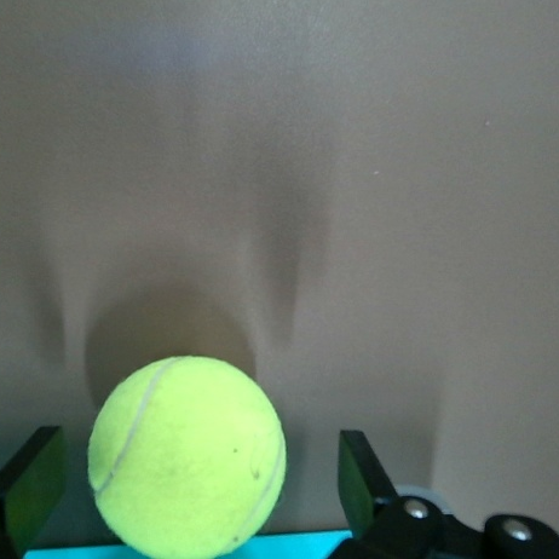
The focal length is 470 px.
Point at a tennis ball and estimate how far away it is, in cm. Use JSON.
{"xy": [186, 447], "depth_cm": 14.3}
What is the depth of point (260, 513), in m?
0.151
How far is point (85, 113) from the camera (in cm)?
16.7
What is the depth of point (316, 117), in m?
0.178
